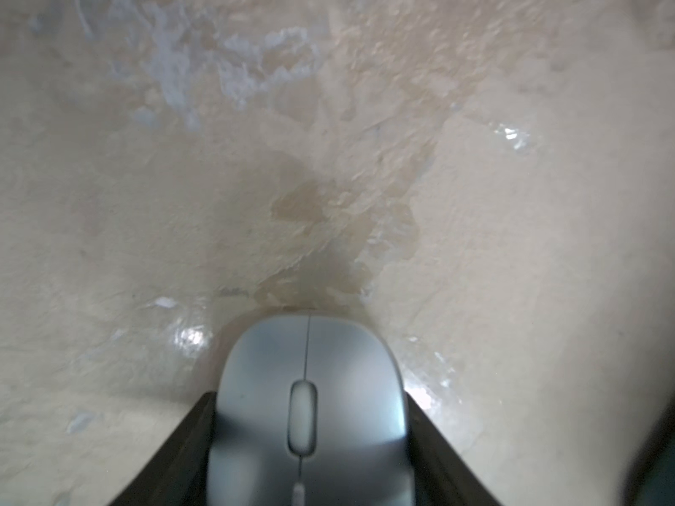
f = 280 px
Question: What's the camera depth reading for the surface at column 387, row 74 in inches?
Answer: 3.4 in

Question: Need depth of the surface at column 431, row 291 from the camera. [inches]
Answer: 4.1 in

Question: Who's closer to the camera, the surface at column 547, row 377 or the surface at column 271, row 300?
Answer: the surface at column 271, row 300

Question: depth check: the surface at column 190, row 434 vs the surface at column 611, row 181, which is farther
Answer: the surface at column 611, row 181

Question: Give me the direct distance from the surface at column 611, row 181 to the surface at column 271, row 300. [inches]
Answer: 4.8 in

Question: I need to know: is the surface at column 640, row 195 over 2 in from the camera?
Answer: yes

